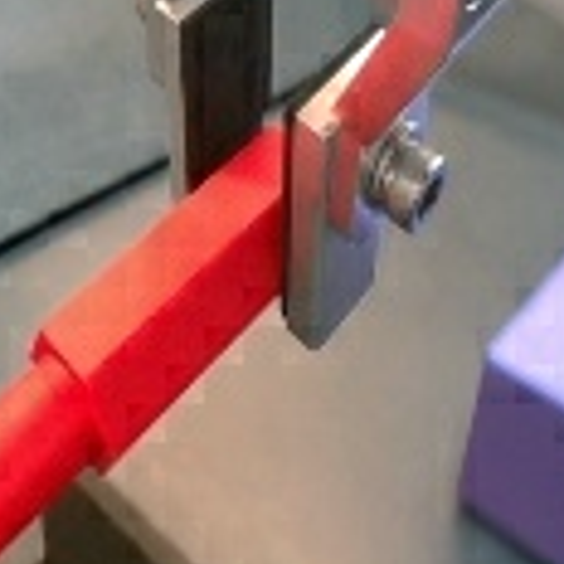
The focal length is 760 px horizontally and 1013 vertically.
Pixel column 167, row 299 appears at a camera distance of 13.3 centimetres.
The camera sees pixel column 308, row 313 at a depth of 15.0 centimetres.
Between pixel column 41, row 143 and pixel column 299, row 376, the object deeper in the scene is pixel column 41, row 143.
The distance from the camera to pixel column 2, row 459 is 12.2 centimetres.
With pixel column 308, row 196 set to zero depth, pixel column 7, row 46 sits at 27.2 centimetres.
